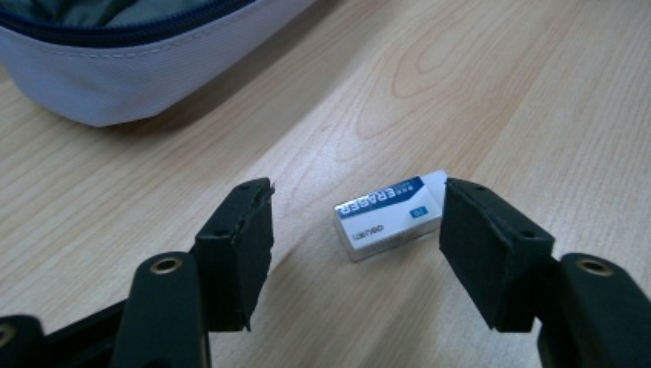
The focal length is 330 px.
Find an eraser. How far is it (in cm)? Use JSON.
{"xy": [390, 213], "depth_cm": 11.1}
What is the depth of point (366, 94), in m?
0.156
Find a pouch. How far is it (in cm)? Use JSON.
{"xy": [131, 54], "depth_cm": 10.3}
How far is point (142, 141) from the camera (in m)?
0.142
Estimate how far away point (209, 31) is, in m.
0.113
